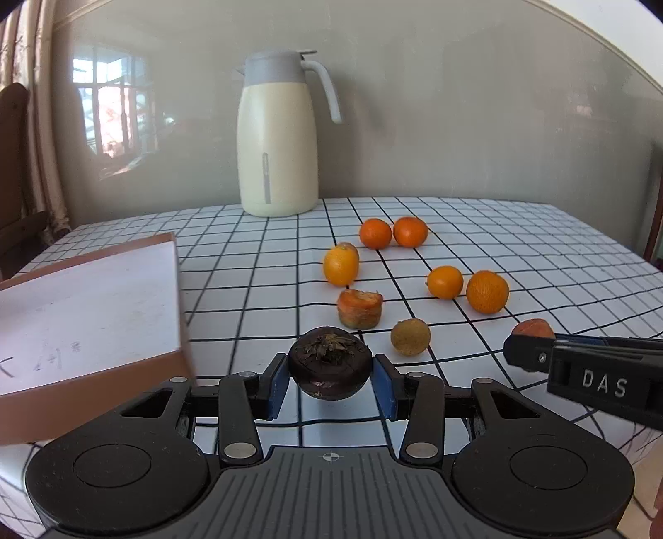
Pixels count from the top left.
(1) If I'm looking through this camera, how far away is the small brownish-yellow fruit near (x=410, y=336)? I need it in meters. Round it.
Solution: 0.20 m
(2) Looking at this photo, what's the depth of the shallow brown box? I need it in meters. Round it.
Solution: 0.23 m
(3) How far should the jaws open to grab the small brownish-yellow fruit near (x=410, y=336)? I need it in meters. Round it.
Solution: 0.03 m
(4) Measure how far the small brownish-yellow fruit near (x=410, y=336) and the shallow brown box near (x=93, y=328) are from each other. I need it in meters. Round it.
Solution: 0.28 m
